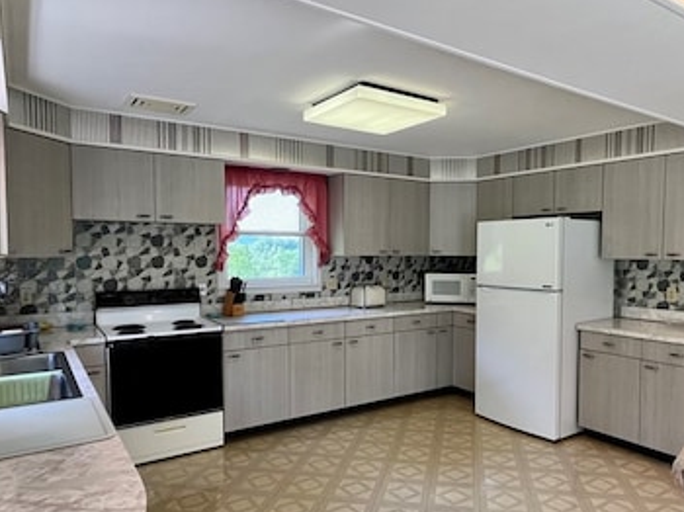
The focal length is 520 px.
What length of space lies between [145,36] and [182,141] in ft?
5.31

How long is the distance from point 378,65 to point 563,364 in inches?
98.3

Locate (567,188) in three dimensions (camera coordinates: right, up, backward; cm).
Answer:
(188, 55, -419)

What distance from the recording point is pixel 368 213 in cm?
487

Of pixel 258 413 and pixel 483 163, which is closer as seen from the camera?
pixel 258 413

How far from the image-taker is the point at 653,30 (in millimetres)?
1641

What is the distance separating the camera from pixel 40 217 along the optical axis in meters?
3.34

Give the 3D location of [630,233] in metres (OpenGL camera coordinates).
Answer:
(2.16, 0.16, -3.72)

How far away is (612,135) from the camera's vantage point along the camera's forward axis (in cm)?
387

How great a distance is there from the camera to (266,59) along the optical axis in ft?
8.60

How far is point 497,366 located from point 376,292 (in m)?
1.36

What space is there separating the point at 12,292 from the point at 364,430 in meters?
2.64

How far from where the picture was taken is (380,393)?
4.58 m

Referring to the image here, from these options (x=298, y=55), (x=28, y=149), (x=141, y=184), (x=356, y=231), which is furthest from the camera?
(x=356, y=231)

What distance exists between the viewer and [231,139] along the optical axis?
4.15m

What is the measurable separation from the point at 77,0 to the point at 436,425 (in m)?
3.60

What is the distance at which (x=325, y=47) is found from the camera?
2.44 meters

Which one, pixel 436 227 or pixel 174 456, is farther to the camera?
pixel 436 227

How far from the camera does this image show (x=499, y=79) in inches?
109

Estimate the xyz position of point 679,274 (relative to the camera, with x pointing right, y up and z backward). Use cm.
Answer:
(257, -14, -375)

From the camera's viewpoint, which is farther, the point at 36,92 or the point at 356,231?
the point at 356,231

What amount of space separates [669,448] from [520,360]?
1127 millimetres

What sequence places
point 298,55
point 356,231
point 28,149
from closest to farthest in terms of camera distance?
1. point 298,55
2. point 28,149
3. point 356,231
